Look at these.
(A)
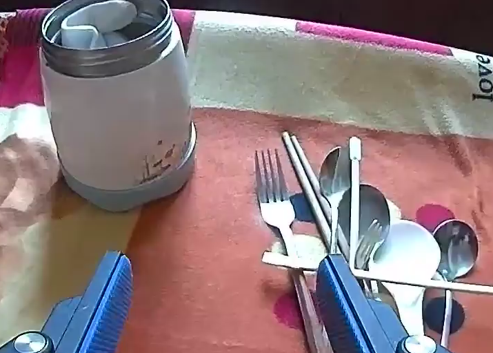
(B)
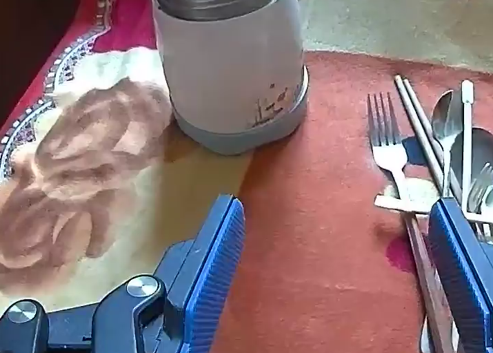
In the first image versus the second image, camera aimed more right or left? Right
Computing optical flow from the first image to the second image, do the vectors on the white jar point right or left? Right
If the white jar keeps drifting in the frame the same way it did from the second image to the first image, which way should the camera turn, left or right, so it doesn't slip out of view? Left
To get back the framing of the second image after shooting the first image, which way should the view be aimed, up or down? Down
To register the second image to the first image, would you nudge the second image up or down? Down
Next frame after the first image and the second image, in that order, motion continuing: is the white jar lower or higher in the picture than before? Higher
